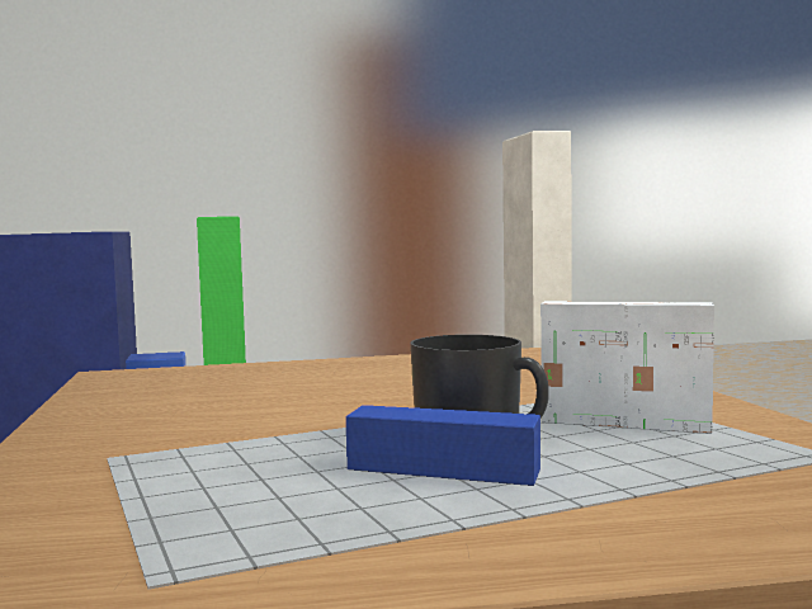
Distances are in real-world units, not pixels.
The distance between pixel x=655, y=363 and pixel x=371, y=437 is 10.4 inches.
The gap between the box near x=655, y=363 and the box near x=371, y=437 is 5.5 inches.
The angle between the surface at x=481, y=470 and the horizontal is 90°.
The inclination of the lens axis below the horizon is 6°.
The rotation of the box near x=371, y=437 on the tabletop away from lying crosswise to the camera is 16°.
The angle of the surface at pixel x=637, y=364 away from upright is 0°.
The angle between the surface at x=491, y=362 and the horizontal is 89°.
